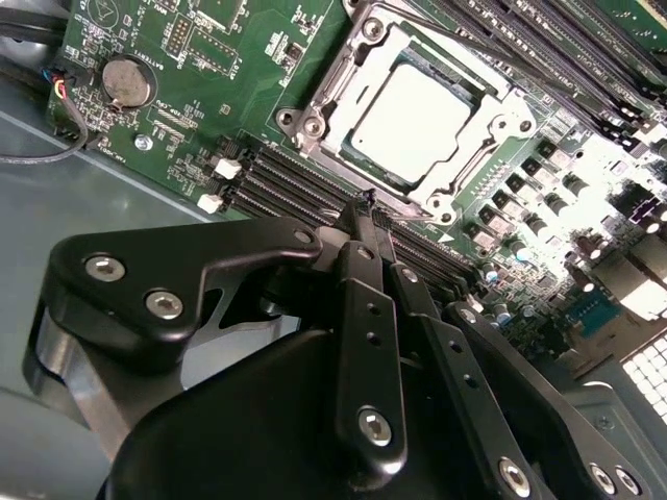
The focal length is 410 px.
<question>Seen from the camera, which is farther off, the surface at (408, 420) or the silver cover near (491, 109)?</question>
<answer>silver cover near (491, 109)</answer>
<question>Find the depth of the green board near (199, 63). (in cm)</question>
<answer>17.7</answer>
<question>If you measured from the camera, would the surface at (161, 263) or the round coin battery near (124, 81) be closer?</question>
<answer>surface at (161, 263)</answer>
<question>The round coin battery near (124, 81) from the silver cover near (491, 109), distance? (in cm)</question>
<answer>15.9</answer>
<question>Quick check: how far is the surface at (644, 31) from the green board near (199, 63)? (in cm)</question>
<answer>18.5</answer>
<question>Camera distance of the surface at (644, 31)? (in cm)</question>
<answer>16.6</answer>
